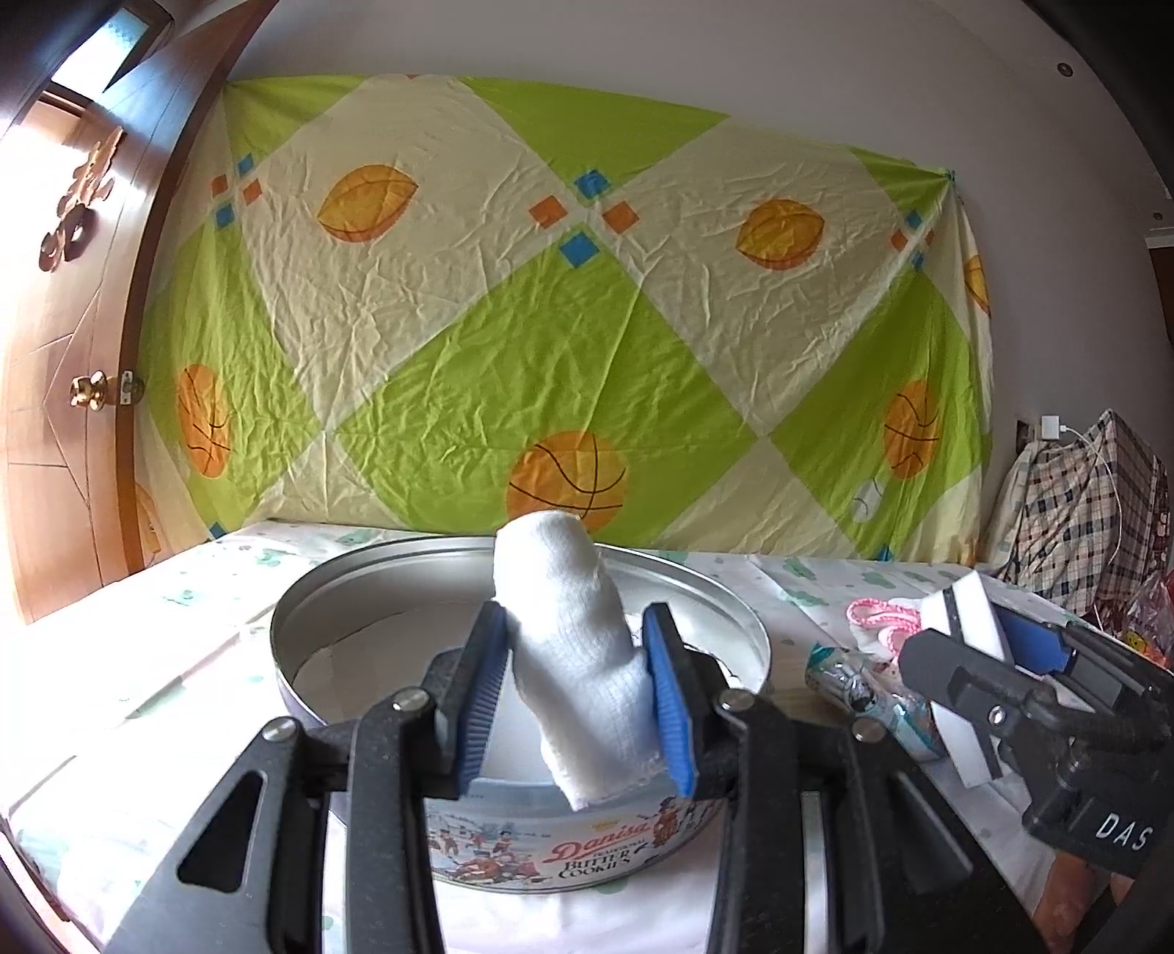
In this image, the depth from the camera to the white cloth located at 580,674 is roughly 10 cm.
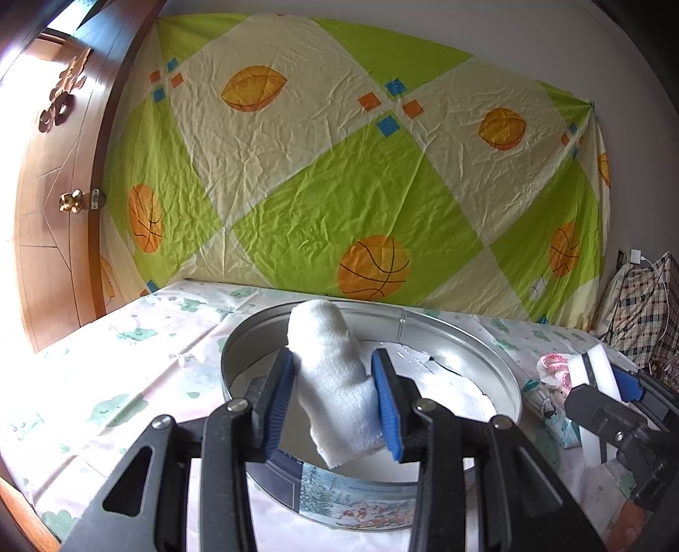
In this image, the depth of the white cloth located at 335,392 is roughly 10 cm.
